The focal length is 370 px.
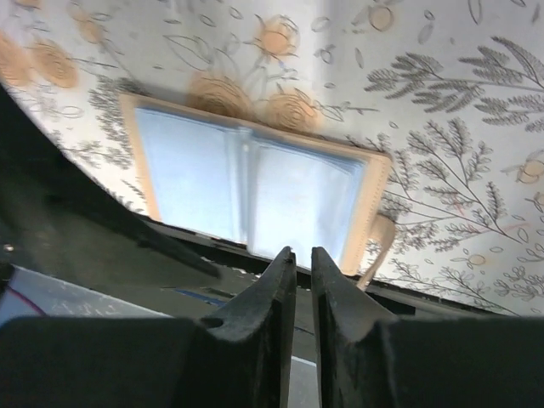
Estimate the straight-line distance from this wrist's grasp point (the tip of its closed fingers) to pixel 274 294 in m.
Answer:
0.055

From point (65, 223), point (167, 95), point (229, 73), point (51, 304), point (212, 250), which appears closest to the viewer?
point (65, 223)

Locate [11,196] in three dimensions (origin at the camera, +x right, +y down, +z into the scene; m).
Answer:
(-0.084, -0.002, 0.127)

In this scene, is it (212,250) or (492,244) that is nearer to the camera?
(492,244)

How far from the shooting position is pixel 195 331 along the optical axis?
0.131 ft

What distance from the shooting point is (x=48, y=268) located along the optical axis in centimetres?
15.6

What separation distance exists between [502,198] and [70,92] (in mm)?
258

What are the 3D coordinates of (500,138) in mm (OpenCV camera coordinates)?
(104, -30, 159)

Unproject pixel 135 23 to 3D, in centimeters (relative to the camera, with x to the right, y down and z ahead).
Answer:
(-6.8, -9.0, 19.0)

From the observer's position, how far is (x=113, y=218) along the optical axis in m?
0.145

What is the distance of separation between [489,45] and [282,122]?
0.332 ft

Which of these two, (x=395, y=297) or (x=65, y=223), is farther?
(x=395, y=297)

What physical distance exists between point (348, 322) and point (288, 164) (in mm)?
139

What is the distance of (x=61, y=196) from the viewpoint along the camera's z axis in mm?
131

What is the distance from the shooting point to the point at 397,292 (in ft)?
0.839

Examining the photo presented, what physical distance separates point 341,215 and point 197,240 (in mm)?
134

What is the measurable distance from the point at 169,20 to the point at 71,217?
10.6cm

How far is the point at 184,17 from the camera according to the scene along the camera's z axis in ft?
0.585

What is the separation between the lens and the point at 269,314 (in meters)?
0.084

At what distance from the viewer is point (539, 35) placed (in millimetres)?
129

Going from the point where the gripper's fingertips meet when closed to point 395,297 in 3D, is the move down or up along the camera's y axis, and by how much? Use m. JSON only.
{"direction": "down", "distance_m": 0.048}

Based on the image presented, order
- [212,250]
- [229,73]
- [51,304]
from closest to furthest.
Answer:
[229,73] → [212,250] → [51,304]

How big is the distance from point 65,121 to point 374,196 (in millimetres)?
210

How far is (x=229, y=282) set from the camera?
1.062 feet

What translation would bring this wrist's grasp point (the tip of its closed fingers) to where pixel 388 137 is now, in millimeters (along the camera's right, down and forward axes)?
(45, -53, 30)

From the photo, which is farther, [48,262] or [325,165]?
[325,165]

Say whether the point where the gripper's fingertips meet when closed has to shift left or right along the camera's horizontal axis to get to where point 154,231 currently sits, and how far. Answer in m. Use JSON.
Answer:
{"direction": "left", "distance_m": 0.061}
